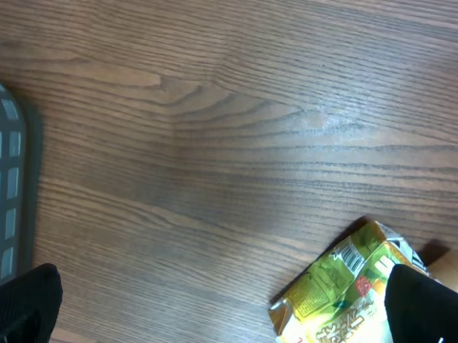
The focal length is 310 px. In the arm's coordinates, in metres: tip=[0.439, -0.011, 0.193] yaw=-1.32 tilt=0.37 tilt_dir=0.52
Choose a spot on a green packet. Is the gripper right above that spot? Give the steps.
Green packet: at (327, 311)
Going straight down, the gripper lands at: (238, 187)
Gap right in the image ≈ 0.078 m
Gap up in the image ≈ -0.097 m
Image right, in the arm's axes = (cos(yaw), sin(yaw)) = (cos(-1.32), sin(-1.32)) = (0.248, -0.969)
Image up, in the arm's axes = (-sin(yaw), cos(yaw)) = (0.969, 0.248)
Move = gap right · image right + gap up · image up = 0.078 · (0.248, -0.969) + (-0.097) · (0.969, 0.248) = (-0.075, -0.100) m
Target = tip + move = (0.439, -0.011) + (-0.075, -0.100) = (0.364, -0.111) m
Distance to move = √((-0.075)² + (-0.100)²) = 0.125 m
Lined up (within 0.02 m)? 0.125 ≥ 0.02, so no
